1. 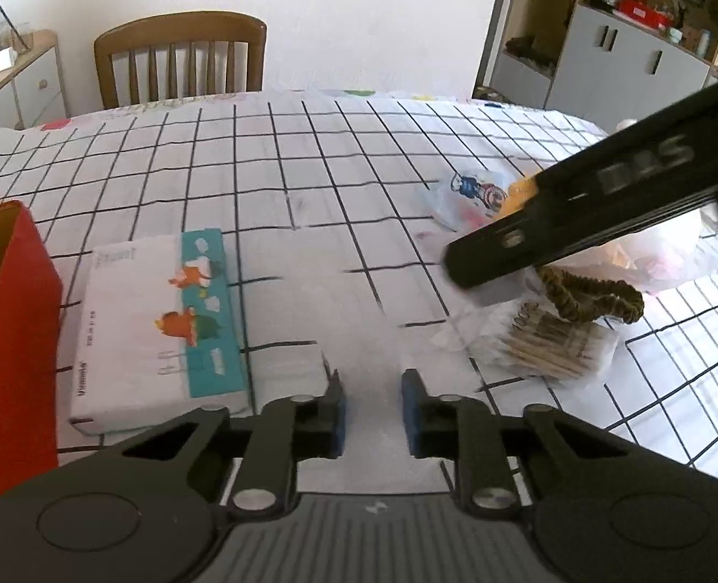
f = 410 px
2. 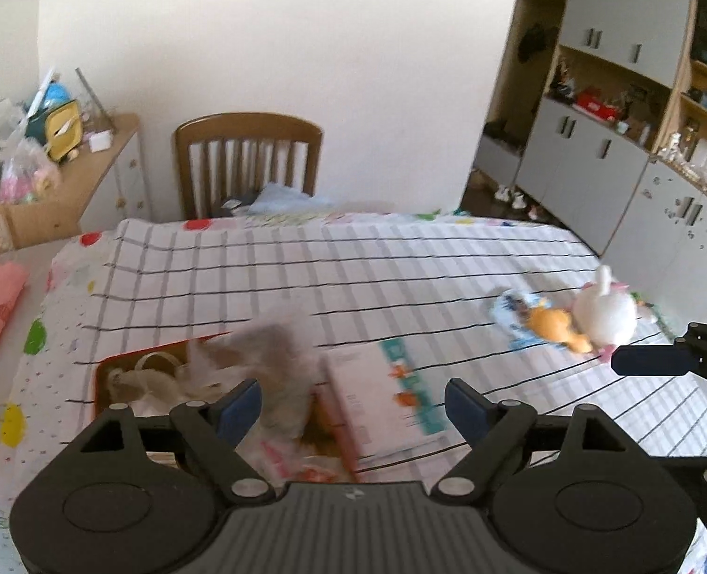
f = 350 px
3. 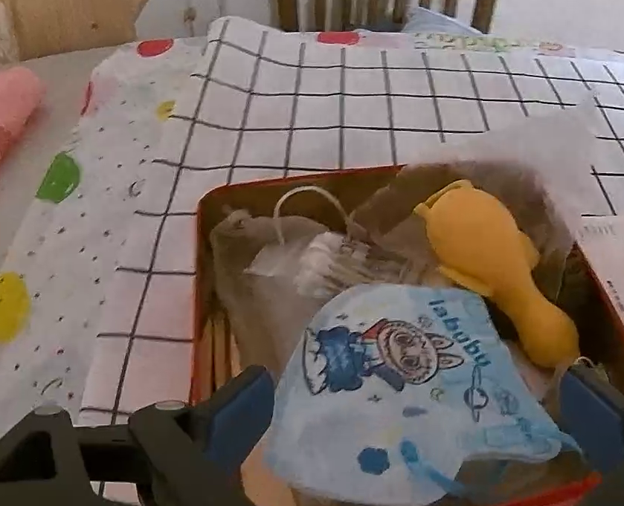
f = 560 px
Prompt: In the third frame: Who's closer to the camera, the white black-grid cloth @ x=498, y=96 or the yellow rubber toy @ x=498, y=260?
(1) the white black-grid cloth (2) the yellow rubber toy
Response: 2

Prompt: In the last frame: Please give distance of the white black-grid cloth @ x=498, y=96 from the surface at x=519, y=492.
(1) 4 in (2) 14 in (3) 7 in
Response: 2

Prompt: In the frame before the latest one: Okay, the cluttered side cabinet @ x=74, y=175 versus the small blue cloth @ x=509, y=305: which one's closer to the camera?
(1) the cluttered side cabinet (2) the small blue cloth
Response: 2

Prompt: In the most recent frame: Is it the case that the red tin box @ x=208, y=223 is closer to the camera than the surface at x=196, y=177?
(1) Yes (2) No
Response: 1

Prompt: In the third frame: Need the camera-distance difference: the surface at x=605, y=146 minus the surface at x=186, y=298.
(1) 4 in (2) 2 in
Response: 1

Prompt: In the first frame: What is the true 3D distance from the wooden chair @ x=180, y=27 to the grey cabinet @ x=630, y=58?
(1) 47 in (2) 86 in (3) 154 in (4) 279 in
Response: 2

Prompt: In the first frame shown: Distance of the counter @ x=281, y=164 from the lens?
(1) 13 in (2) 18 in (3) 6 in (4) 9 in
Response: 1

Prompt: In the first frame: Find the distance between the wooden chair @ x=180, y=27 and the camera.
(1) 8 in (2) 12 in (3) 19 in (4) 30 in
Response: 4

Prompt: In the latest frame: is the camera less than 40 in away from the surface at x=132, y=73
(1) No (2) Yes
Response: 2

